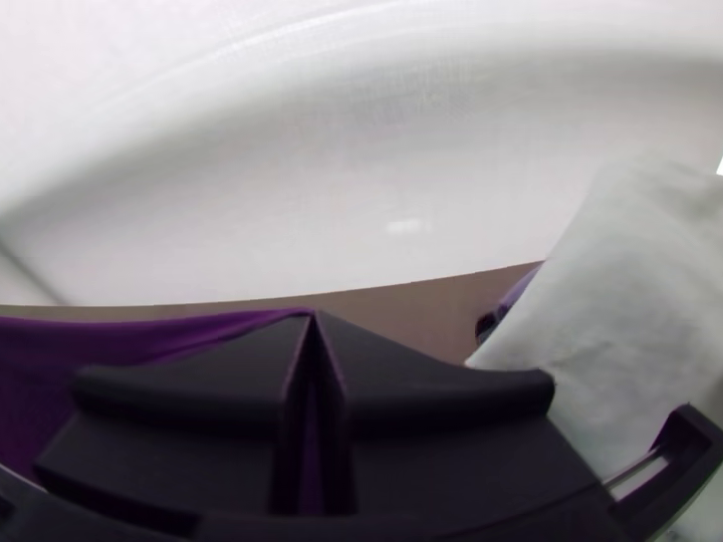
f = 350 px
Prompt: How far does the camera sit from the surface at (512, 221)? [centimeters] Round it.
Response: Roughly 35 centimeters.

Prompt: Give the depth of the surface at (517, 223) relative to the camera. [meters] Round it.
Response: Roughly 0.35 meters.

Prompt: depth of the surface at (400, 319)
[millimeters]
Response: Roughly 276 millimeters.

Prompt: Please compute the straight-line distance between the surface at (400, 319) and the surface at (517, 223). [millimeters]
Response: Roughly 183 millimeters.

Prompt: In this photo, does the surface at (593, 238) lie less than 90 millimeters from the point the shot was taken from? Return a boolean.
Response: False

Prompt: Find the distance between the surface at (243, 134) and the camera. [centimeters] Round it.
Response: Roughly 26 centimeters.

